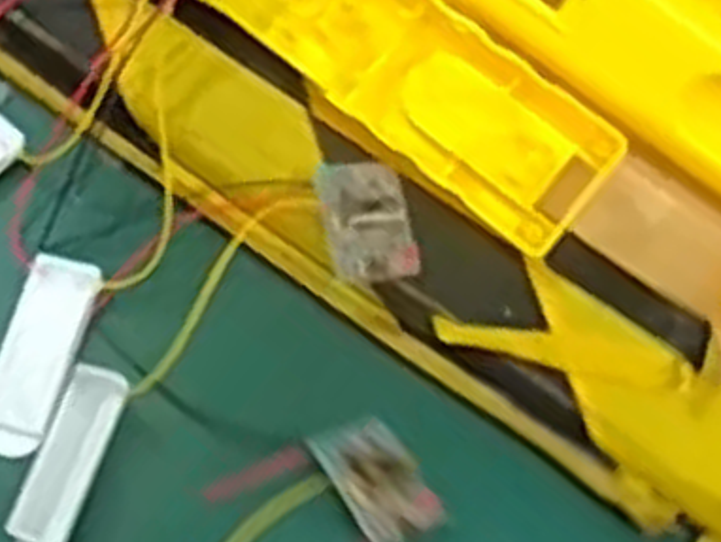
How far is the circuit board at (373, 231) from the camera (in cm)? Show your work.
Edges: (350, 161), (382, 286)
True size: about 3.7 cm
Size in pixels = sqrt((382 - 350)^2 + (286 - 161)^2) = 129 px
Focal length: about 1440 px
Depth = focal length * true size / size in pixels = 1440 * 3.7 / 129 = 41.3 cm
